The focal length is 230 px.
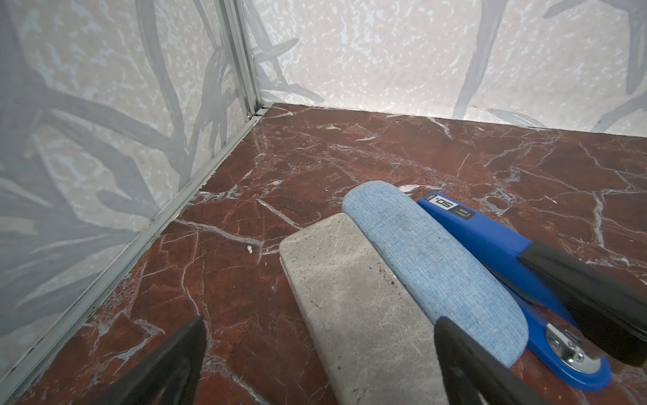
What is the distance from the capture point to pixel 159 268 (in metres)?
0.209

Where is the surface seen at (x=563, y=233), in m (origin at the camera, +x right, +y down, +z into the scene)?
(0.235, 0.028, 0.221)

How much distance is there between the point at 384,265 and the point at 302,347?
81 mm

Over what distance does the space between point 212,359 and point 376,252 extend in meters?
0.137

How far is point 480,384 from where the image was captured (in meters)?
0.068

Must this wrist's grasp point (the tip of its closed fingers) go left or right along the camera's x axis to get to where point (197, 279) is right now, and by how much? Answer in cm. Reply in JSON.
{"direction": "left", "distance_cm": 10.9}

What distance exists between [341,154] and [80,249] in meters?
0.313

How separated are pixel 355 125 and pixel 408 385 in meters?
0.322

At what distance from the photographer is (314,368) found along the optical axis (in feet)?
0.508

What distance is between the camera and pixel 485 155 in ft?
0.998

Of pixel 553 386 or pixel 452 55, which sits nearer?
pixel 553 386

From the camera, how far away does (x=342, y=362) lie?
12.7cm

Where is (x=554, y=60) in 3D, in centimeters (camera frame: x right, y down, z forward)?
(33.1, -18.8, 32.3)

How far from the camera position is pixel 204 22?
34.7cm

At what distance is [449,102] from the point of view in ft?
1.285

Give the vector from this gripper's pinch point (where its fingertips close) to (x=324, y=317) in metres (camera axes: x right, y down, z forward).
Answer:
(0.002, 0.017, 0.049)

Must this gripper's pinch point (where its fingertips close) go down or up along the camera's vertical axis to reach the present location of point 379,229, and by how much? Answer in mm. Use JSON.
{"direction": "up", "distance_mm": 30}

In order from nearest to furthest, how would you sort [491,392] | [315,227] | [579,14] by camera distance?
1. [491,392]
2. [315,227]
3. [579,14]

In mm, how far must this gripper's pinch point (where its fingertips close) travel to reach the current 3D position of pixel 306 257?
80

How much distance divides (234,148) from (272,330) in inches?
9.92

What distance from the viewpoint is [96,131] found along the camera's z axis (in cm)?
23.9

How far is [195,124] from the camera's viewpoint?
1.185 feet

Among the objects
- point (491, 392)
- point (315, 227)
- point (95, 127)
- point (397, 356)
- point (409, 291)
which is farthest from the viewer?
point (95, 127)

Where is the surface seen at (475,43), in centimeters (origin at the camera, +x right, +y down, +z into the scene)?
(22.6, -21.8, 33.3)

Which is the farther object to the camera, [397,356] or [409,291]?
[409,291]

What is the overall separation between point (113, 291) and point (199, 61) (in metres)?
0.315

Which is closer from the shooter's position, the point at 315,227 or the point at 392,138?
the point at 315,227
